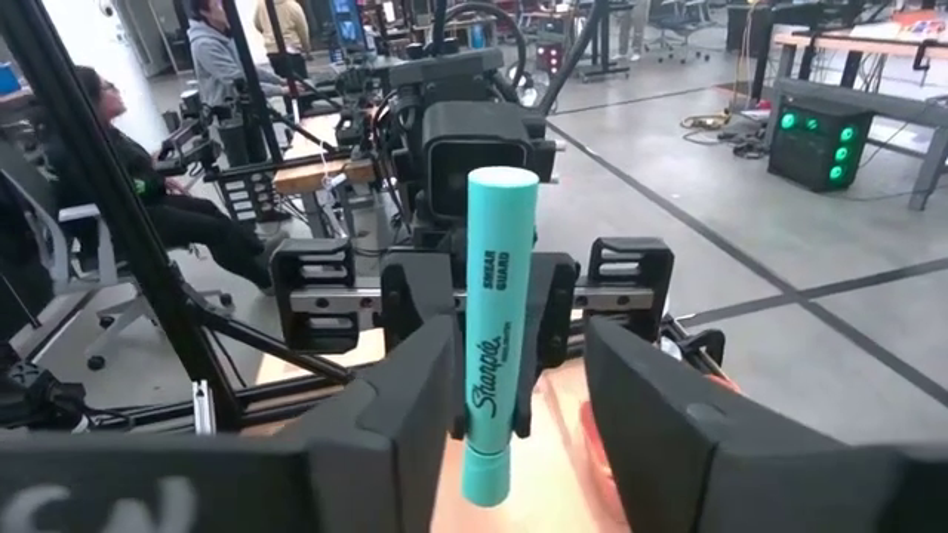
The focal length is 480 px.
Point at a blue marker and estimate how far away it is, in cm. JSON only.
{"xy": [501, 185], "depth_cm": 11.8}
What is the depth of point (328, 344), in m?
0.236
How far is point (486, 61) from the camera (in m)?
0.284
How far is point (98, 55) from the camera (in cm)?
396.4
